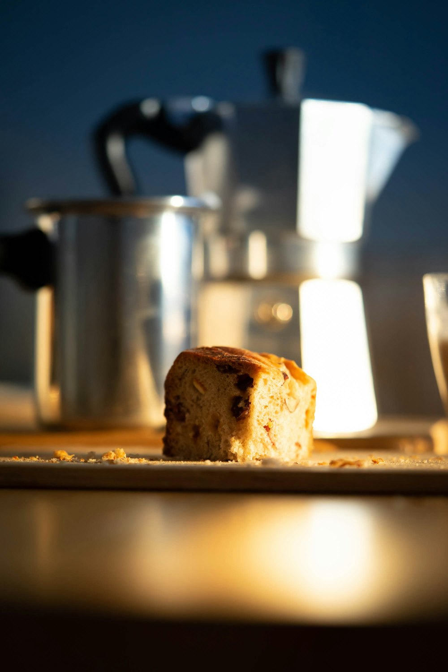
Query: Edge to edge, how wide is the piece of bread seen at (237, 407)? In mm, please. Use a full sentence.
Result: The estimated width of the piece of bread seen at (237, 407) is 39 mm.
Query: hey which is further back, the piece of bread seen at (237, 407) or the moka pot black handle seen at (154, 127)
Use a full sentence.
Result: Out of the piece of bread seen at (237, 407) and the moka pot black handle seen at (154, 127), the one further from the camera is the moka pot black handle.
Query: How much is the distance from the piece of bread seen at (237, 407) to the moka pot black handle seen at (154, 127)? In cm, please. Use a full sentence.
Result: The estimated distance from the moka pot black handle seen at (154, 127) to the piece of bread seen at (237, 407) is 23.0 cm.
